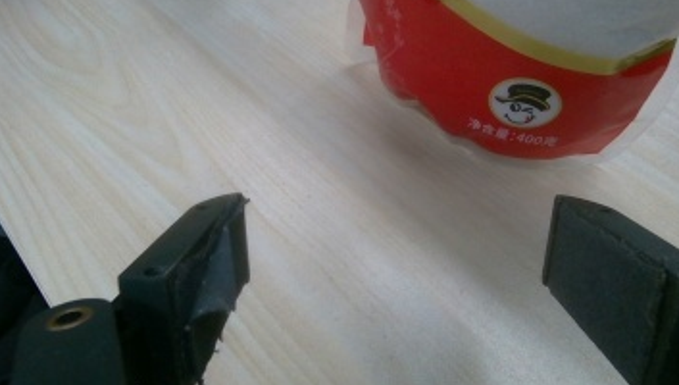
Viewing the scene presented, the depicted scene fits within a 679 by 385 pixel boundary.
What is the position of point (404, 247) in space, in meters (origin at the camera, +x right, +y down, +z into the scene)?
(0.024, 0.020, 0.152)

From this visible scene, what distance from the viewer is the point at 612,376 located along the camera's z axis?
12.7 centimetres

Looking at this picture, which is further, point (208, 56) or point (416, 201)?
point (208, 56)

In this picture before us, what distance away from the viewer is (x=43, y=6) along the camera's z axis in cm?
23.4

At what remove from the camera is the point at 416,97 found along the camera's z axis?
16.1cm

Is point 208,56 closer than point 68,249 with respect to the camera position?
No

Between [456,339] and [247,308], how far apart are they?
0.229 feet

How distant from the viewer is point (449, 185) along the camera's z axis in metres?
0.164

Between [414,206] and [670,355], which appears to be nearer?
[670,355]

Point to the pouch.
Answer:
(535, 64)

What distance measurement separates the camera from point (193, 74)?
7.93 inches

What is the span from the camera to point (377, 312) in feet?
0.457

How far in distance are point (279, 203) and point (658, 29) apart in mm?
128

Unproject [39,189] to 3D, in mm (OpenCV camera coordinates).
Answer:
(-119, -1, 170)

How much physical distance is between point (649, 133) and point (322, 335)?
16.1cm

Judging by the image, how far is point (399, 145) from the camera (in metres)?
0.175

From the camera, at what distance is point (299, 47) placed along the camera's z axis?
0.685 feet

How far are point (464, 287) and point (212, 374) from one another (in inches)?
3.41
